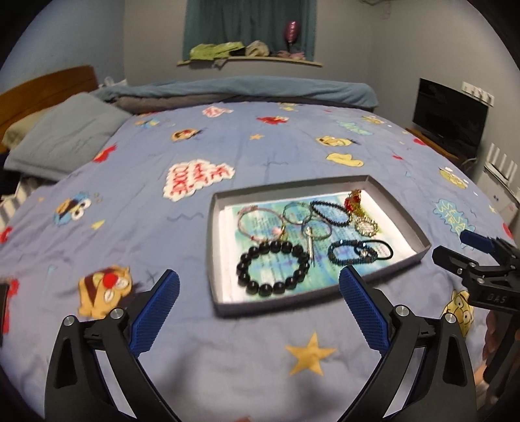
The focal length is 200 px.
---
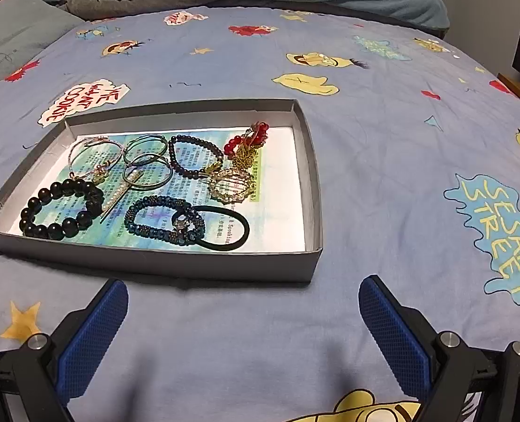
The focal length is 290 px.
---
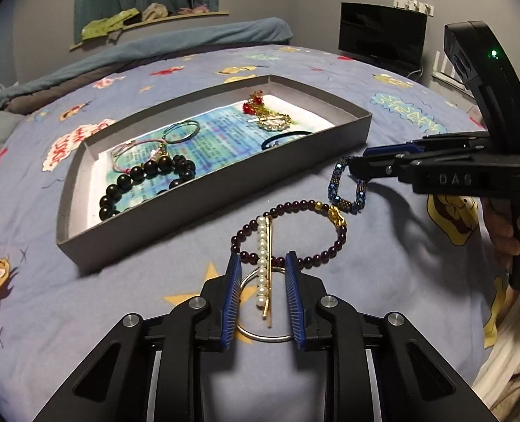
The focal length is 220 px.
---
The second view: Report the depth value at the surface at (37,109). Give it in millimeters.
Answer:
373 millimeters
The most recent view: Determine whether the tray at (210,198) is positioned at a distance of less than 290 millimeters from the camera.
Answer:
Yes
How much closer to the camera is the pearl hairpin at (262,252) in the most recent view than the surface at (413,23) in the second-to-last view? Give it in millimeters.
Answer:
708 millimeters
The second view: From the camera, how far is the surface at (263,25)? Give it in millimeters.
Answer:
681 millimeters
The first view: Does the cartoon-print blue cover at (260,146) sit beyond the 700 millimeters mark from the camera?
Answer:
No
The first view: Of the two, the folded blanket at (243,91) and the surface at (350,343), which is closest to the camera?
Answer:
The surface at (350,343)
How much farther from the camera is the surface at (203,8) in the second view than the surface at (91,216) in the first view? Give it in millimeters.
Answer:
580 millimeters
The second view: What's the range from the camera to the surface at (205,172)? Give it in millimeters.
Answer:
252 millimeters
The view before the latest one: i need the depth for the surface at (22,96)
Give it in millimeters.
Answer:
410 millimeters
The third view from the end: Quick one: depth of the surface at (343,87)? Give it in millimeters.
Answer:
1001 millimeters
